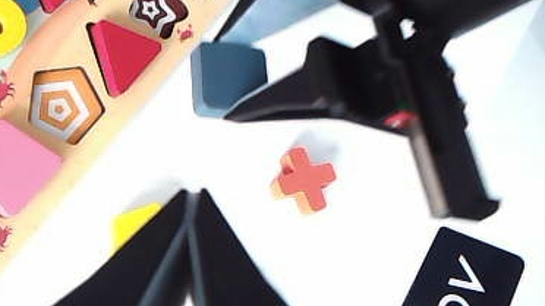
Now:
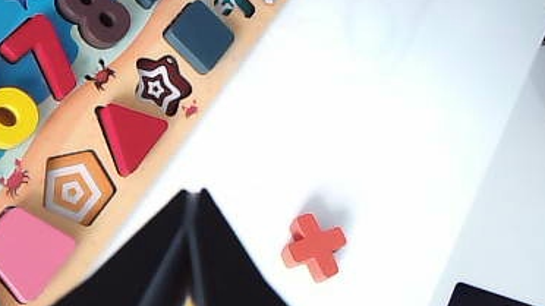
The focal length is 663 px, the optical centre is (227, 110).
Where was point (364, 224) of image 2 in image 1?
[353, 161]
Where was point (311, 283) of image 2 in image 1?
[298, 215]
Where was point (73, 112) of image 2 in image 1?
[63, 25]
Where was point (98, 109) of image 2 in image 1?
[90, 25]
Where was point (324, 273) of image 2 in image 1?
[312, 206]
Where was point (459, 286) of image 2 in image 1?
[442, 230]
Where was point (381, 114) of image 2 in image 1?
hidden
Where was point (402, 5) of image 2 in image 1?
out of view
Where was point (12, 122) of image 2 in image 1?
out of view
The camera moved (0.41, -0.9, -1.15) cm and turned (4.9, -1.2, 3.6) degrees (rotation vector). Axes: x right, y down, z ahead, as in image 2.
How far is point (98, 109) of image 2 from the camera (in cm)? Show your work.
Match in image 1: (90, 25)
Lens distortion: small
Without the rotation = (90, 25) rotated by (-4.9, 1.2, -3.6) degrees = (102, 91)
Disparity in y = 91 - 109 = -18 px
Pixels from centre = 91 - 110 = -19 px
Depth = (focal length * move down - pixels from centre * move ahead) / disparity = (663 * (-0.9) - (-19) * (-1.15)) / (-18) = (-596.7 - 21.85) / (-18) = -618.55 / (-18) = 34.4 cm
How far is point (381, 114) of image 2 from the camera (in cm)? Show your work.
Match in image 1: hidden, so can't triangulate
Depth by eye ~ 43.2 cm
